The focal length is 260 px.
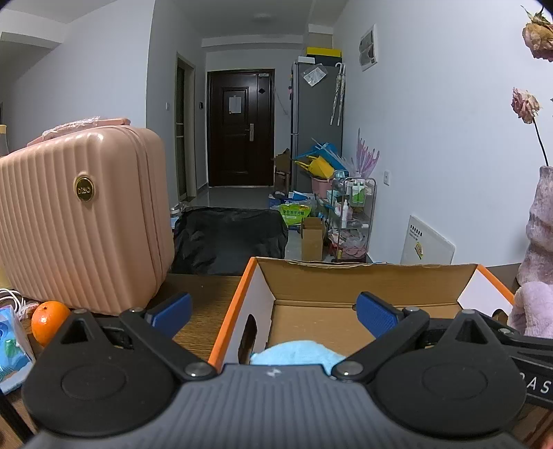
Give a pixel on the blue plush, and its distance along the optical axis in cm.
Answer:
[296,351], 17.5 cm

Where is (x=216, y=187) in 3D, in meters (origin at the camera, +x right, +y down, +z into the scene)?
(-1.060, -0.803, 4.611)

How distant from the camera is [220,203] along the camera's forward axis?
3665mm

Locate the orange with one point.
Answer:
[50, 316]

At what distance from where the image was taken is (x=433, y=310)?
30.7cm

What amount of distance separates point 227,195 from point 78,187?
3945mm

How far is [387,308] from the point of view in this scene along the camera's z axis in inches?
4.24

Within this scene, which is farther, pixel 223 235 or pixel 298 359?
pixel 223 235

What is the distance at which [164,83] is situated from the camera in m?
2.361

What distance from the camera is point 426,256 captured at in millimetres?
1087

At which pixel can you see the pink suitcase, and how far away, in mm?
(83, 214), 219 mm

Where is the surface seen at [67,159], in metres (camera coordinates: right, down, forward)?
(-0.214, -0.074, 0.196)

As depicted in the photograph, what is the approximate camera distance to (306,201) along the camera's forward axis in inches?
103.45

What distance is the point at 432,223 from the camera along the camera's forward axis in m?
1.071

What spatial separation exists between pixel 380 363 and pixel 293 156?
2.787m

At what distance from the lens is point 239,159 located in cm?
445.7

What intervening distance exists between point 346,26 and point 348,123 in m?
1.154

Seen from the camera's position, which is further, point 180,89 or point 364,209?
point 180,89

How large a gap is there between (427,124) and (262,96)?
361.7 centimetres

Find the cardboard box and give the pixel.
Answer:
[363,283]

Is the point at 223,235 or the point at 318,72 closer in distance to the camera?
the point at 223,235
